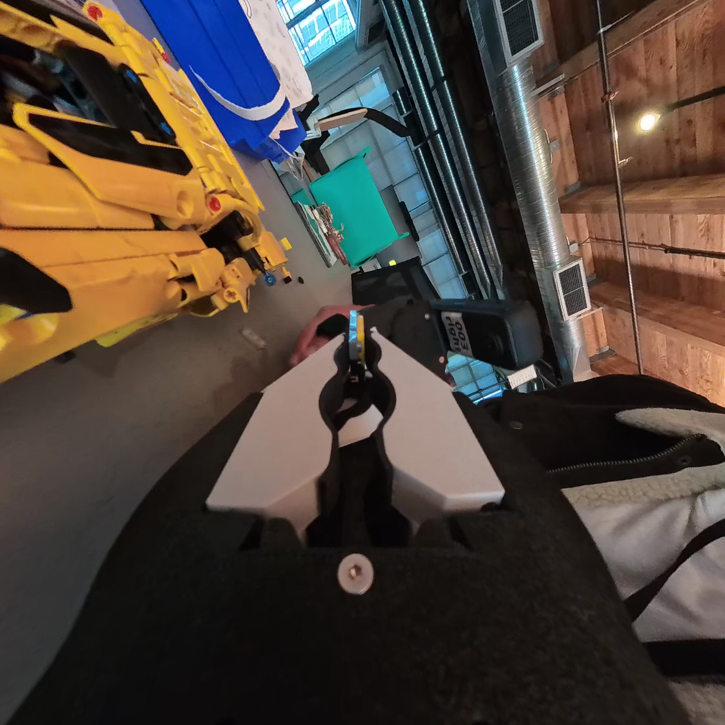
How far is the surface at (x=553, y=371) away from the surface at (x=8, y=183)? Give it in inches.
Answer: About 227.8 in, straight-line.
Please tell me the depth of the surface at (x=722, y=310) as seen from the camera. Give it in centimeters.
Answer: 269.8 cm, roughly.
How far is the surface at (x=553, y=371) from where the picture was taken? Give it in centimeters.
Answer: It's roughly 490.9 cm from the lens.
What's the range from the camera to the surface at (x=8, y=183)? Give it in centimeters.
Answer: It's about 6.2 cm away.
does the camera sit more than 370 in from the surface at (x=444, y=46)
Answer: no
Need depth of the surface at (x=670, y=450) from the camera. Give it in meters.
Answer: Its depth is about 0.252 m.
